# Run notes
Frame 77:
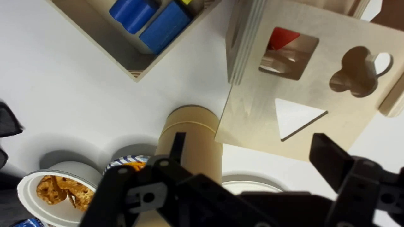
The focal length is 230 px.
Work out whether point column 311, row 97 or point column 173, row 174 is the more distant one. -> Point column 311, row 97
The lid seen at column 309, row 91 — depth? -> Approximately 19.6 cm
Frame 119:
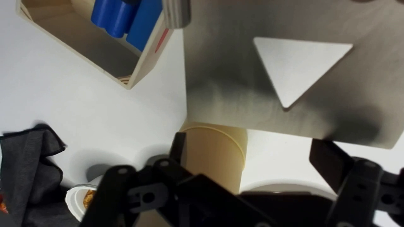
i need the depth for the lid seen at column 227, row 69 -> Approximately 12.9 cm
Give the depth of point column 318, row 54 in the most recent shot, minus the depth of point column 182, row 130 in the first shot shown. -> -5.5 cm
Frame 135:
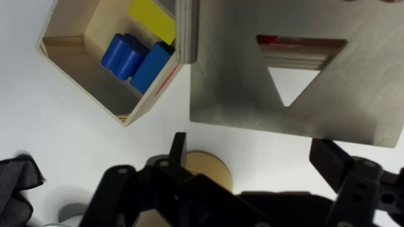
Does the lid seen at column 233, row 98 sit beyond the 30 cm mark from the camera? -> No
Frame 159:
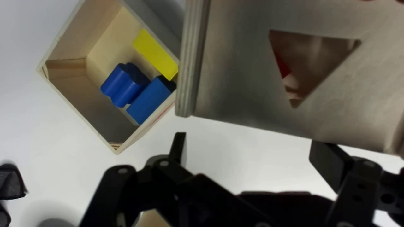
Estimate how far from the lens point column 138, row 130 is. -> Approximately 25.1 cm
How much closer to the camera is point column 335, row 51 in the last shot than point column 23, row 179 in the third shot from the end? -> 30.1 cm
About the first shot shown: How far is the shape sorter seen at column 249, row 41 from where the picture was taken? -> Approximately 16.5 cm
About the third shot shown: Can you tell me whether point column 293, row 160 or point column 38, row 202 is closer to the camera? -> Point column 293, row 160
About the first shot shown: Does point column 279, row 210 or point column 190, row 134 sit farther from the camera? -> Point column 190, row 134
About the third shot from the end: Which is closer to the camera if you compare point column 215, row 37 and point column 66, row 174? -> Point column 215, row 37
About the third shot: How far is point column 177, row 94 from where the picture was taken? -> Approximately 30.4 cm
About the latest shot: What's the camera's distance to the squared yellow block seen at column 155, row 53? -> Approximately 25.6 cm
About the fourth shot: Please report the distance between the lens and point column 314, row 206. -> Approximately 8.9 cm
